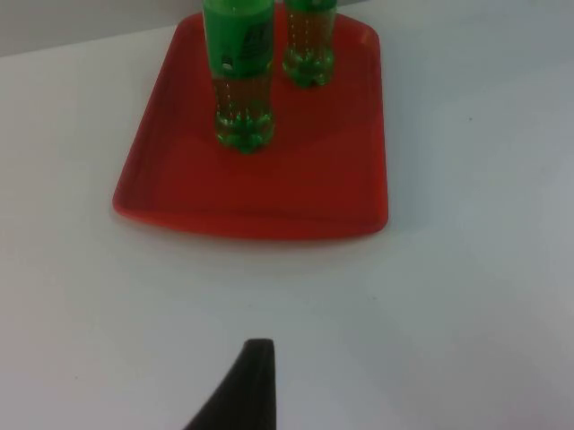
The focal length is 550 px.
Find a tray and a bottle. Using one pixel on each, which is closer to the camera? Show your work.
Tray: pixel (316, 185), depth ≈ 54.1 cm
Bottle: pixel (238, 24), depth ≈ 45.1 cm
Compare the depths: 45.1 < 54.1
Answer: bottle
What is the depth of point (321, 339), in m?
0.436
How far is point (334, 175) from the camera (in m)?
0.552
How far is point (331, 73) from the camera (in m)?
0.650
